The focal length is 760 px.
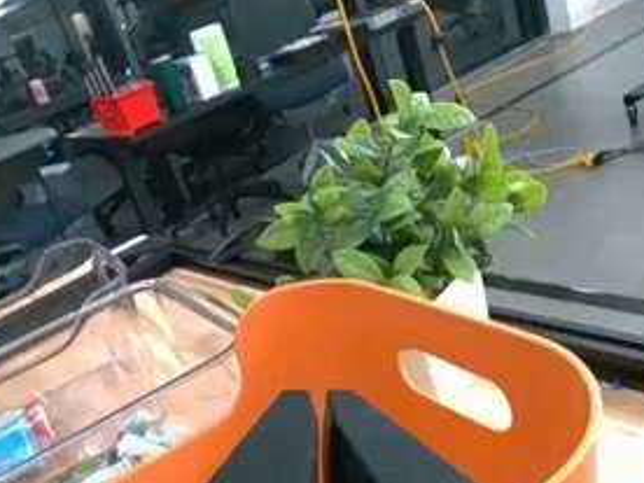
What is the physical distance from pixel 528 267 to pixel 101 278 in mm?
2012

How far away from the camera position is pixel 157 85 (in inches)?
96.72

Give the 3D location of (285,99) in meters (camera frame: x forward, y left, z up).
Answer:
(2.653, 0.133, 0.488)

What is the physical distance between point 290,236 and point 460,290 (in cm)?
9.2

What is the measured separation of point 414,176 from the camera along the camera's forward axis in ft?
1.29

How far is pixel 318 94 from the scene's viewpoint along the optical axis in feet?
8.85

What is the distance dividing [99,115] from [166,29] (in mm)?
1345

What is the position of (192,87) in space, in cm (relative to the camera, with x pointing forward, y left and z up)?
(241.0, 41.6, 48.7)

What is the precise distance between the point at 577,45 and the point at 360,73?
2.50m

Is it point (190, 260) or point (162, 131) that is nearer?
point (190, 260)

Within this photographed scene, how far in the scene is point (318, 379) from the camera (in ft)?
1.14

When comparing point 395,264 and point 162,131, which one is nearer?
point 395,264

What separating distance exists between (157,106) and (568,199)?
1557mm

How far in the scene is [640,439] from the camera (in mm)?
377

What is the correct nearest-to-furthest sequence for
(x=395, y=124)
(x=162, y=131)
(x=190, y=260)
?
(x=395, y=124)
(x=190, y=260)
(x=162, y=131)

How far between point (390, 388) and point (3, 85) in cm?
345.1

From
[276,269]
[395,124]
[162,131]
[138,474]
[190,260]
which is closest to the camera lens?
[138,474]

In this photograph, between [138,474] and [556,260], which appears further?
[556,260]

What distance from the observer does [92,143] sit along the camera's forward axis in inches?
97.54

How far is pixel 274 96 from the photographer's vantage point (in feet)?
8.65

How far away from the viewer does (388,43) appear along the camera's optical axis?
285.3 cm

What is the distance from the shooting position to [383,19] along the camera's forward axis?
2.60 metres

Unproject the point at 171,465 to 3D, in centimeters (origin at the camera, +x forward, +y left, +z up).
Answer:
(34.6, 7.1, -10.6)
